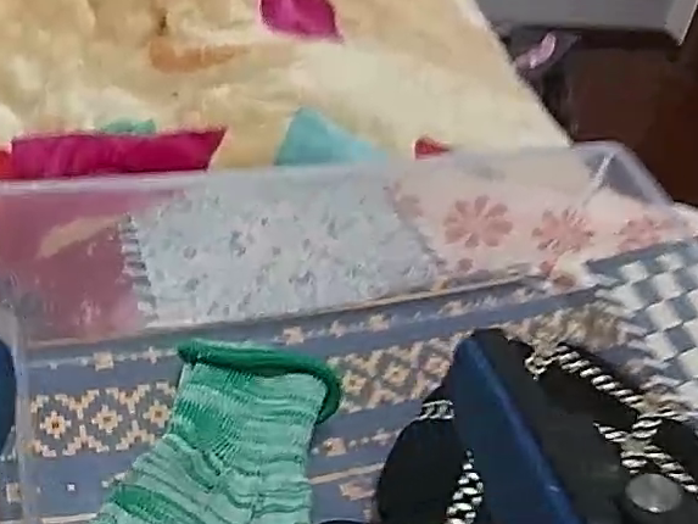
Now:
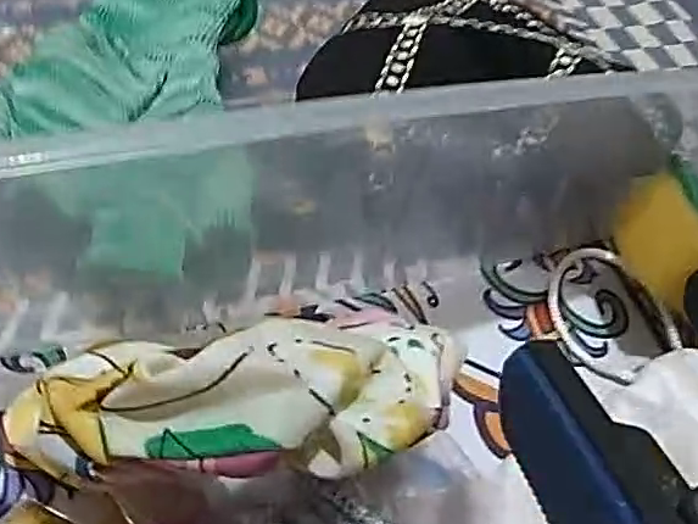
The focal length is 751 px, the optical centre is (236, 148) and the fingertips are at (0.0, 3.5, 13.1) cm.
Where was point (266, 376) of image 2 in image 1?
out of view
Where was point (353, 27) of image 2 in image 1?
[427, 415]
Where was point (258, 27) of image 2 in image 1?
[340, 399]
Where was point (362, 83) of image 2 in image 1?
[437, 506]
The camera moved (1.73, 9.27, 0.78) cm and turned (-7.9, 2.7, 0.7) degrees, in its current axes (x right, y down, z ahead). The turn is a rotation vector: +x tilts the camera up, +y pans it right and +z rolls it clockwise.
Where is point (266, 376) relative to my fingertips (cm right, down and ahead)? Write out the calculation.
In image 1: out of view, so can't triangulate
Depth by eye ≈ 10.3 cm
Right of the camera = (x − centre x) × depth / focal length = (266 − 236) × 10.3 / 751 = 0.4 cm
Down from the camera = (y − centre y) × depth / focal length = (376 − 148) × 10.3 / 751 = 3.1 cm
Offset = (right, down, depth) − fingertips = (0.4, 3.1, 10.3) − (0.0, 3.5, 13.1) = (0.4, -0.4, -2.8) cm
Is that point where the fingertips would close? maybe
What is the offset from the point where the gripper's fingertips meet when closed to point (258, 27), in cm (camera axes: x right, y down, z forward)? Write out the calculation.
In image 1: (340, 399)
Lens distortion: small
Corrected for the turn = (340, 399) rotated by (7.9, -2.7, -0.7) degrees = (303, 286)
Disparity in y = 286 − 27 = 259 px
Pixels from centre = 286 − 148 = 138 px
Depth = (focal length × move down − pixels from centre × move ahead) / disparity = (751 × 9.27 − 138 × 0.78) / 259 = (6961.77 − 107.64) / 259 = 6854.13 / 259 = 26.5 cm
Right of the camera = (x − centre x) × depth / focal length = (258 − 236) × 26.5 / 751 = 0.8 cm
Down from the camera = (y − centre y) × depth / focal length = (27 − 148) × 26.5 / 751 = -4.3 cm
Offset = (right, down, depth) − fingertips = (0.8, -4.3, 26.5) − (0.0, 3.5, 13.1) = (0.8, -7.8, 13.4) cm
Is that point where the fingertips would close? no
